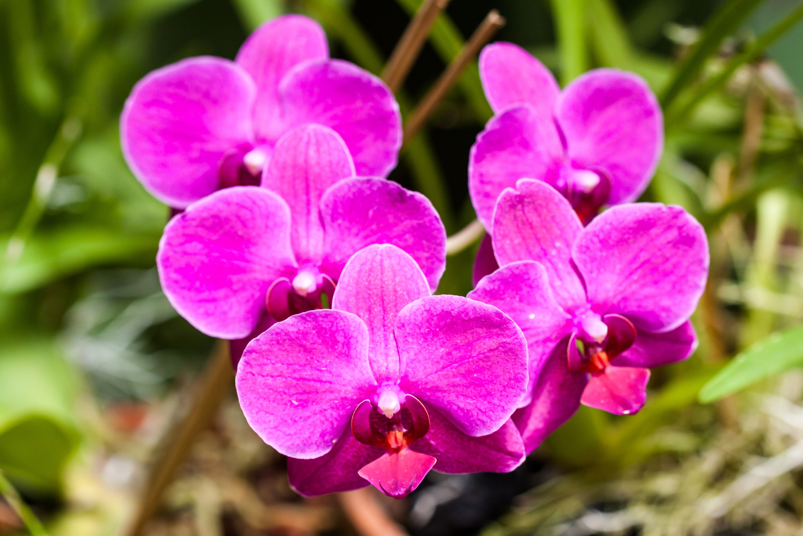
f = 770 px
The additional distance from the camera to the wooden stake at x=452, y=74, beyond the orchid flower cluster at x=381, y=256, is 7.0 centimetres.
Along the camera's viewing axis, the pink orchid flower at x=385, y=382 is 20.0 centimetres out.
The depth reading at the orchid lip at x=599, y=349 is 21.0 centimetres.
